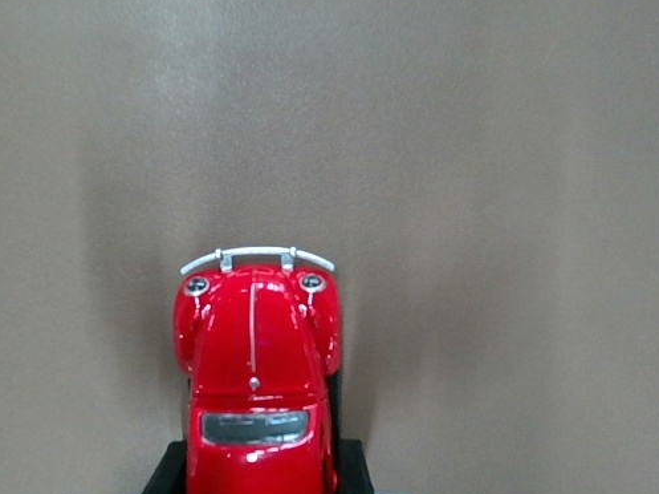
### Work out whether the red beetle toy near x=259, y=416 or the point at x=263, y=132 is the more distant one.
the point at x=263, y=132

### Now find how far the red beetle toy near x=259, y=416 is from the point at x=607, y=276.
0.112 meters

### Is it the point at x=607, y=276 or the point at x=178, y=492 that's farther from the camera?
the point at x=607, y=276

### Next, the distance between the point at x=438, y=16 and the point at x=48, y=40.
0.110 meters

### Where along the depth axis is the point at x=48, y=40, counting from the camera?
0.142 meters

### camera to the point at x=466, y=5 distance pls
0.150 meters

